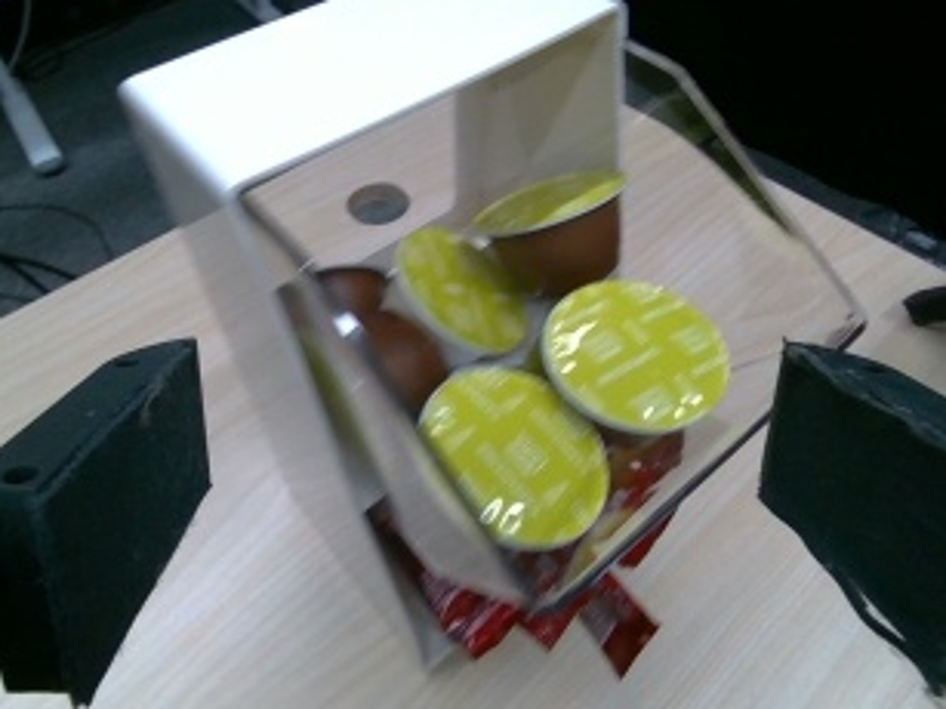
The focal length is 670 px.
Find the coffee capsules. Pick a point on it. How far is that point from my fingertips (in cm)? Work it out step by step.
Where the fingertips would meet: at (482, 383), depth ≈ 11.4 cm
Coffee capsules: at (516, 457), depth ≈ 18.0 cm
Ahead = object depth - fingertip depth = 18.0 - 11.4 = 6.6 cm
Right of the fingertips ≈ 1.5 cm
Down from the fingertips ≈ 2.4 cm
Distance = √(ahead² + right² + down²) = √(6.6² + 1.5² + 2.4²) = 7.2 cm
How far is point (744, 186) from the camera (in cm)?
20.3
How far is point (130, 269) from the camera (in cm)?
49.7
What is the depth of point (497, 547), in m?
0.14
